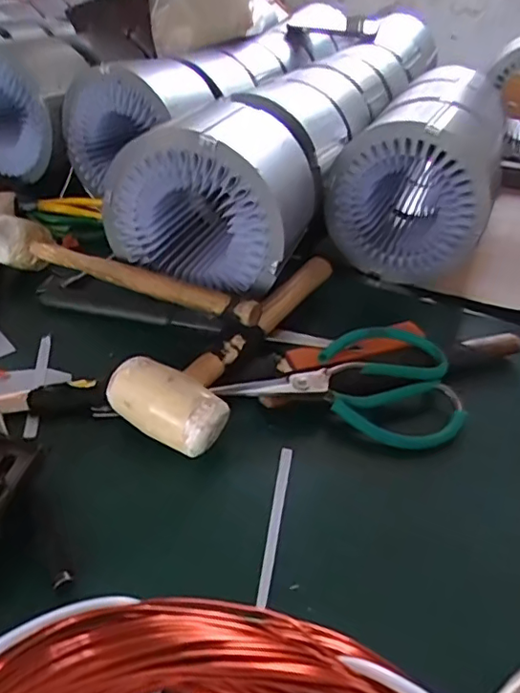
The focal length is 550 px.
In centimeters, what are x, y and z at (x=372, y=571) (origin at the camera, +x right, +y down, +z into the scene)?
(7.6, 15.3, 37.6)

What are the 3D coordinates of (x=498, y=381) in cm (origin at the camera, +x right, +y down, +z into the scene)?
(19.4, 2.8, 45.0)

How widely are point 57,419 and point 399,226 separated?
461mm

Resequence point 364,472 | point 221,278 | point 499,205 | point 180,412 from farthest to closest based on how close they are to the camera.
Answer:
1. point 499,205
2. point 221,278
3. point 364,472
4. point 180,412

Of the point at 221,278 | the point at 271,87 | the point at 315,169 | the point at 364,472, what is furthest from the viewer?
the point at 271,87

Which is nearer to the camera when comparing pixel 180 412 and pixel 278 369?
pixel 180 412

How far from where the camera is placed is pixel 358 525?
38.4 centimetres

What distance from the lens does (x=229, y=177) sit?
40.5 cm

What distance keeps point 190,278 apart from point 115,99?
0.264m

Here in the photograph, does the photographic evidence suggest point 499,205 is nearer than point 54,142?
No

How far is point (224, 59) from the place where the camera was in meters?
0.756

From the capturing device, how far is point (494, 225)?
0.718 meters

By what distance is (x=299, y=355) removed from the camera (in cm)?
44.0

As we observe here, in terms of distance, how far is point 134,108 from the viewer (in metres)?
0.587

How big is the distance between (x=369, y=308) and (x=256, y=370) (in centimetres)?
18.4

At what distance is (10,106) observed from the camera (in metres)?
0.632

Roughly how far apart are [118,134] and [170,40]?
0.797 ft

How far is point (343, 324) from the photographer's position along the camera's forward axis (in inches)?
22.44

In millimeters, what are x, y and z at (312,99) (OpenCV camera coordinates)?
(58, -274, 613)

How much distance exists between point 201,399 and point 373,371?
0.456 ft

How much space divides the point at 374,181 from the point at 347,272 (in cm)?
9.9

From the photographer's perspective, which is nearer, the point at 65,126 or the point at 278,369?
the point at 278,369

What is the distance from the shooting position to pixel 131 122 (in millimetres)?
597
